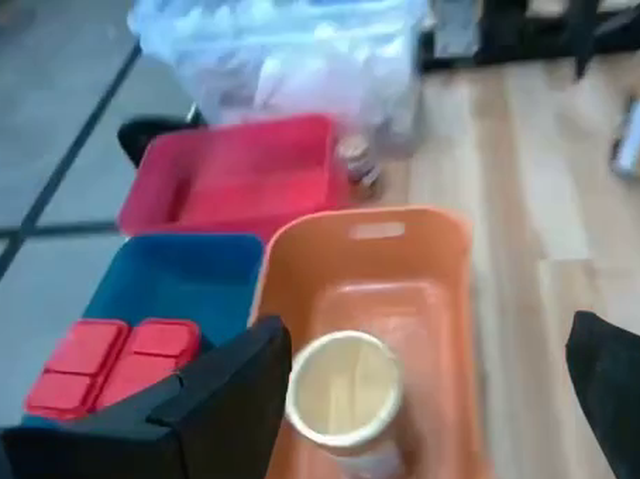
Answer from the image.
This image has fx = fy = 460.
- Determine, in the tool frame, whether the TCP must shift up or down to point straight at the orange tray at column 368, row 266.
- Down
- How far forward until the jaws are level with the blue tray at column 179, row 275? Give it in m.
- 0.284 m
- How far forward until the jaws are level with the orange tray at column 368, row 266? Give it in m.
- 0.258 m
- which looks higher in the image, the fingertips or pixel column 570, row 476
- The fingertips
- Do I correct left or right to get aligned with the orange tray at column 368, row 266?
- Left
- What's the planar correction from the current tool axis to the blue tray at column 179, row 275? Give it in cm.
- 19.8 cm left and 10.0 cm down
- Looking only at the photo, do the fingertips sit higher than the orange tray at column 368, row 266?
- No
